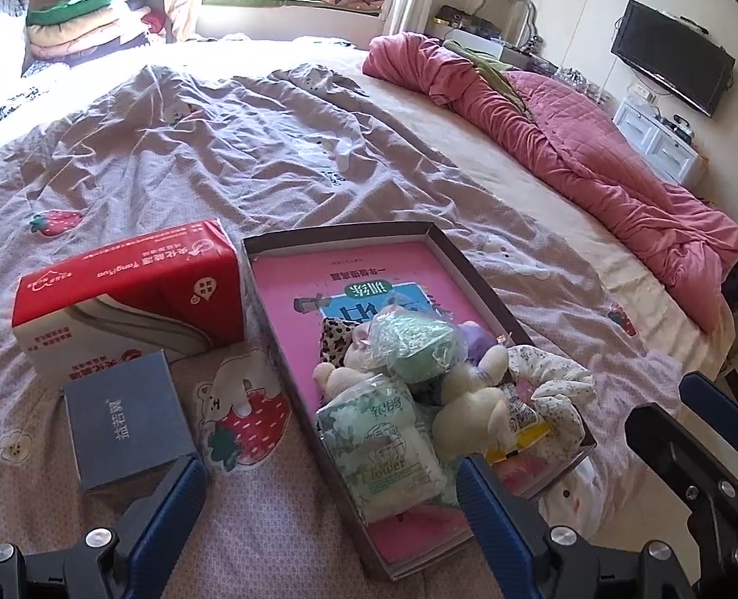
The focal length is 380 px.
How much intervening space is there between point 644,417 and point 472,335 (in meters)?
0.153

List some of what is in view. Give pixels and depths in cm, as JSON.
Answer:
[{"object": "cream plush toy", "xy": [472, 415], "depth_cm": 21.2}, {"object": "dark blue small box", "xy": [128, 421], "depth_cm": 17.2}, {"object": "pink quilt", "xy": [581, 141], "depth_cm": 77.5}, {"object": "shallow dark cardboard box", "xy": [451, 247], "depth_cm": 41.6}, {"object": "green-printed tissue pack", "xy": [384, 451], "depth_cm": 19.7}, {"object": "floral cloth", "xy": [557, 387], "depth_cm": 25.1}]

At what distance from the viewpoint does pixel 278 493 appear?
223mm

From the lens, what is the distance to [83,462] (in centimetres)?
14.7

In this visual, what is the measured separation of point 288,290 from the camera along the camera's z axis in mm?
335

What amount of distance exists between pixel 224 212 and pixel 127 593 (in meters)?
0.422

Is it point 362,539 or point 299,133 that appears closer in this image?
point 362,539

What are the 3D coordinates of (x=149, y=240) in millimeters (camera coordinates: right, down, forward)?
(-166, -51, 251)

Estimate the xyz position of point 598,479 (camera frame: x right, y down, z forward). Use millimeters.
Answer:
(231, 163, 284)

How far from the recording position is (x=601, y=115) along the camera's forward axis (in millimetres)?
924

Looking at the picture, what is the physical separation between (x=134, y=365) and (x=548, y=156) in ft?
2.955

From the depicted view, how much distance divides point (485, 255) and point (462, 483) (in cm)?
41.0

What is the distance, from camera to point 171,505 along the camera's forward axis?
0.251ft

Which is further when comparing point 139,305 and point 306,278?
point 306,278

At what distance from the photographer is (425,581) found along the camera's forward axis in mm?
196

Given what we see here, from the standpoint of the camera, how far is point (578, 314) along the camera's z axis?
42.7cm

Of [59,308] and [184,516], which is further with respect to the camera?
[59,308]

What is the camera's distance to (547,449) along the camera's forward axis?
24.3cm
